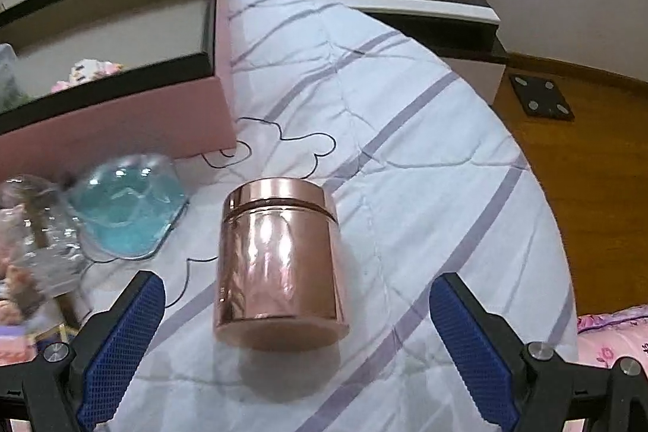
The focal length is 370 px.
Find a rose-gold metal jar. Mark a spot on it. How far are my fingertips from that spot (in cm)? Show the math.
Where the fingertips would meet: pixel (297, 279), depth ≈ 12.9 cm
Rose-gold metal jar: pixel (281, 261), depth ≈ 11.1 cm
Forward = object depth − fingertip depth = 11.1 − 12.9 = -1.8 cm
Right of the fingertips ≈ -0.5 cm
Down from the fingertips ≈ -1.1 cm
Straight-line distance = √(forward² + right² + down²) = √((-1.8)² + (-0.5)² + (-1.1)²) = 2.2 cm
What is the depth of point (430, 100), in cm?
20.5
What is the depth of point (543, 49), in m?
1.277
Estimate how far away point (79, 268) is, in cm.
15.0
